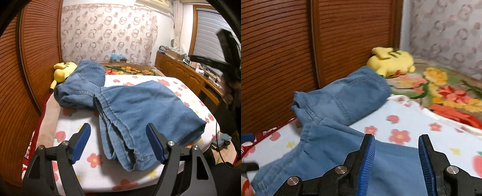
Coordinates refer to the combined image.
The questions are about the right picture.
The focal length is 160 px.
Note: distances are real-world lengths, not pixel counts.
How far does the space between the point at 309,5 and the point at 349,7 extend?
0.827 feet

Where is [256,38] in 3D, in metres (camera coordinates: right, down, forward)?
(-0.468, -0.252, 0.601)

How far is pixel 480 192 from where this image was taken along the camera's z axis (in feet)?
0.18

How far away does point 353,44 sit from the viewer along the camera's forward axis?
1025 millimetres

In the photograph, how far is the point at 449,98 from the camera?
0.99 meters

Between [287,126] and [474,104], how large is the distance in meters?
1.06

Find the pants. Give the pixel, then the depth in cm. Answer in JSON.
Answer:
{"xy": [334, 150], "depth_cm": 35.6}

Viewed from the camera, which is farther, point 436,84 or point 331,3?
point 436,84

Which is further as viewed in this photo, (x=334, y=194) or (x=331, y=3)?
(x=331, y=3)

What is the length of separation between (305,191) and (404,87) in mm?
1059

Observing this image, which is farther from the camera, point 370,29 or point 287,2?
point 370,29

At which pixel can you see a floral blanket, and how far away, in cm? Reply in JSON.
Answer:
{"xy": [472, 102], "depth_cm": 95.6}

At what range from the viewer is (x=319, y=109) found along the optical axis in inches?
17.96

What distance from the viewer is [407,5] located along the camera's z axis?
1.84 meters

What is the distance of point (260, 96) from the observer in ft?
2.33

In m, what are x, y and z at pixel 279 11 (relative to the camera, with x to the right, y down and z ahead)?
(-0.384, -0.377, 0.628)

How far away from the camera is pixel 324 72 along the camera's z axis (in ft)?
3.12

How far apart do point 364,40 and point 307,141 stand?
865 millimetres

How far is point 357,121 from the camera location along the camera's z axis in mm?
474

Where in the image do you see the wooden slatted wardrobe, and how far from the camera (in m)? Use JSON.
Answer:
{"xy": [265, 22], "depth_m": 0.602}
